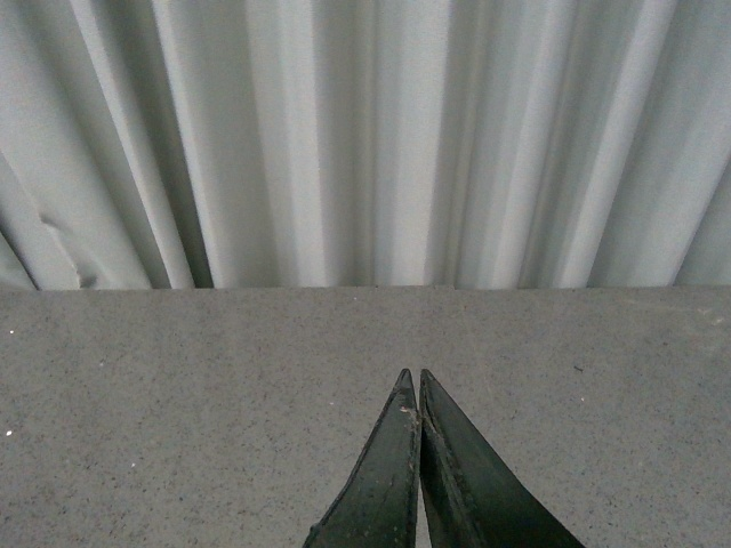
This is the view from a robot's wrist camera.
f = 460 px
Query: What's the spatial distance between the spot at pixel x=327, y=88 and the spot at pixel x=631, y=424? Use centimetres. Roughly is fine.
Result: 46
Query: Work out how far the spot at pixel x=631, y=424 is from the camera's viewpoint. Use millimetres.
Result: 423
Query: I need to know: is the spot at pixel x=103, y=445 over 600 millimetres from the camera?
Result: no
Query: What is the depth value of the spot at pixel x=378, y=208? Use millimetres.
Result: 611
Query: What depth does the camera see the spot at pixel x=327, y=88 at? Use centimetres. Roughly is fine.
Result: 50
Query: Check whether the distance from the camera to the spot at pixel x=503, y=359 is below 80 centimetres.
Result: yes
